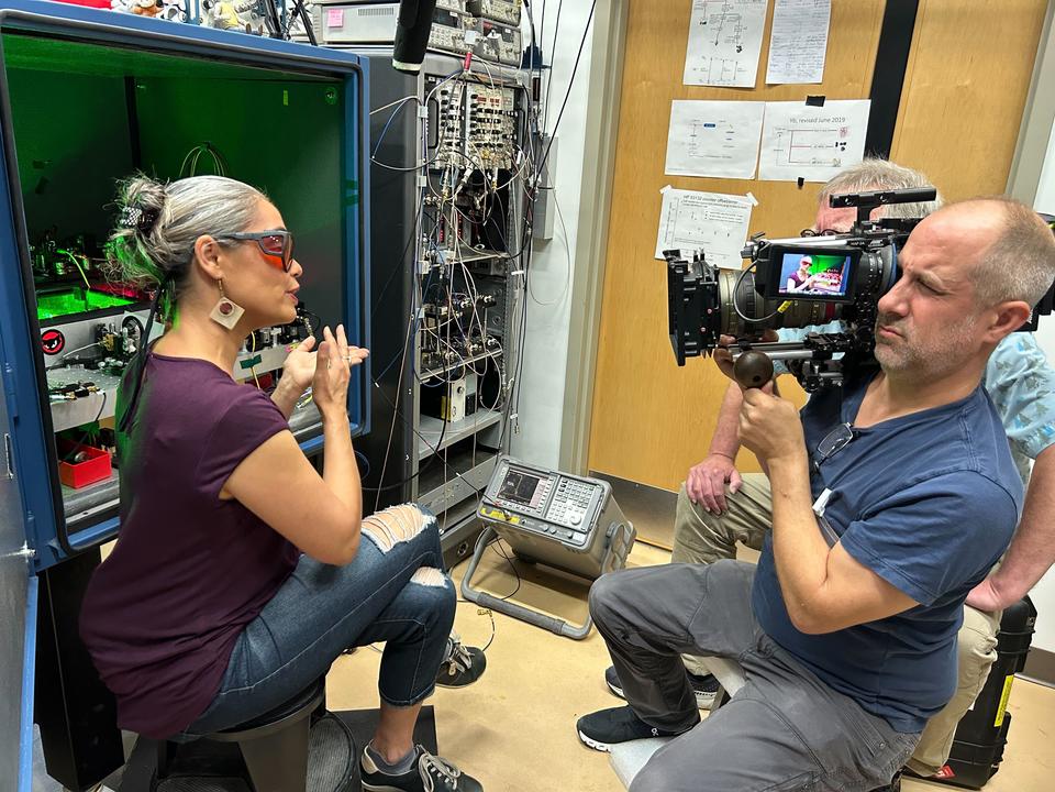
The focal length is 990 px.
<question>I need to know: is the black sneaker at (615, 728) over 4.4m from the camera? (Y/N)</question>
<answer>N</answer>
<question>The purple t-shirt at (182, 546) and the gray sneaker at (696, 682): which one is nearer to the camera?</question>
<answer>purple t-shirt</answer>
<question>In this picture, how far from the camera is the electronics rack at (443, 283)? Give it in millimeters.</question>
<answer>2655</answer>
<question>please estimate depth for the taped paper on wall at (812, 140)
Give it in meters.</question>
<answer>2.581</answer>
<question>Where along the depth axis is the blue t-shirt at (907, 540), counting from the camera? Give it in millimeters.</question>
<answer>1562</answer>
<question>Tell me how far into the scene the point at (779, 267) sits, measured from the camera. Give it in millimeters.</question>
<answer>1610</answer>
